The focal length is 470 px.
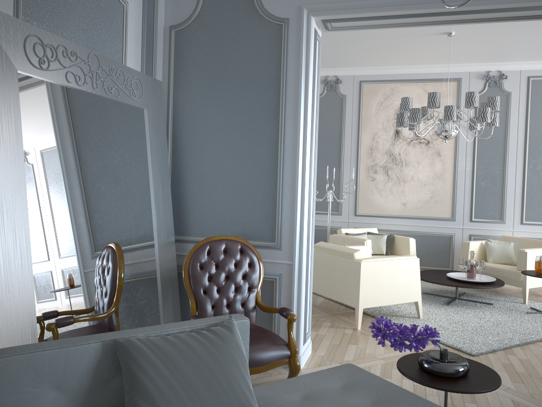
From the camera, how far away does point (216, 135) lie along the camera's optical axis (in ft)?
10.0

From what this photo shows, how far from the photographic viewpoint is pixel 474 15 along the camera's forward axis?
9.11 ft

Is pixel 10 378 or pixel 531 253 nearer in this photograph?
pixel 10 378

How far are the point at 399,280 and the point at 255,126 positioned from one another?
1.96 meters

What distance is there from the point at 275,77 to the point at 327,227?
3.85 metres

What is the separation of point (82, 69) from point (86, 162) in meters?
0.45

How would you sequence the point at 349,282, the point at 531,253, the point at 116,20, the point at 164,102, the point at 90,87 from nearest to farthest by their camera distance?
1. the point at 90,87
2. the point at 116,20
3. the point at 164,102
4. the point at 349,282
5. the point at 531,253

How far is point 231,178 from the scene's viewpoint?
304cm

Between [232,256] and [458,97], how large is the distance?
14.7ft

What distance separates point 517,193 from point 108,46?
523 cm

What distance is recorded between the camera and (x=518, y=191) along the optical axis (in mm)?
5868

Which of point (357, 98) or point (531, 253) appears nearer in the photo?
point (531, 253)

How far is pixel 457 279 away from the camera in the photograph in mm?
4672

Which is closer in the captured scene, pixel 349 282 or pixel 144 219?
pixel 144 219

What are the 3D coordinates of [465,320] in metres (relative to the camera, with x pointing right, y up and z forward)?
(1.70, -1.10, 4.10)

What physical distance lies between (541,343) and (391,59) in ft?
12.0

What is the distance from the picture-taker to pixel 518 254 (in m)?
4.88

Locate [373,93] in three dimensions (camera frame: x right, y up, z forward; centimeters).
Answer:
(139, 138, 633)

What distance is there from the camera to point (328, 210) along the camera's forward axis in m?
6.01

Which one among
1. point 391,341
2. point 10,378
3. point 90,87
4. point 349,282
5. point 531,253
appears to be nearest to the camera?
point 10,378

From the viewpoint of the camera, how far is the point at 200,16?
308 cm

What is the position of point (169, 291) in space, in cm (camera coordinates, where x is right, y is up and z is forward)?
(-64, -60, 293)

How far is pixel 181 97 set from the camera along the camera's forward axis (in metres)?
3.12
